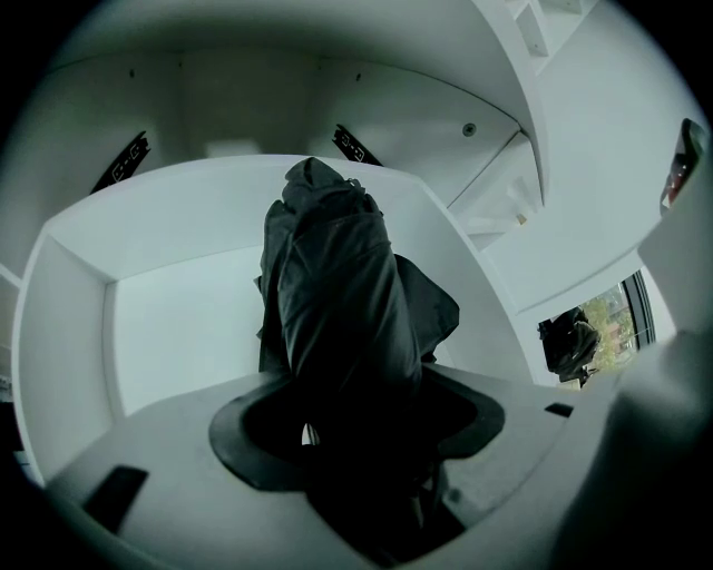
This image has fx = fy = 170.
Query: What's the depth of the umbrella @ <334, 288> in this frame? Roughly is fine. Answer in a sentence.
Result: I'd estimate 80mm.
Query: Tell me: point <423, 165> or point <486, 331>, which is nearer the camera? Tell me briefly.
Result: point <486, 331>
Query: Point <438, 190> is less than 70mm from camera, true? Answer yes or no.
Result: no
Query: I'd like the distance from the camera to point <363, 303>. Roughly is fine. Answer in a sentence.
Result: Point <363, 303> sits about 80mm away.
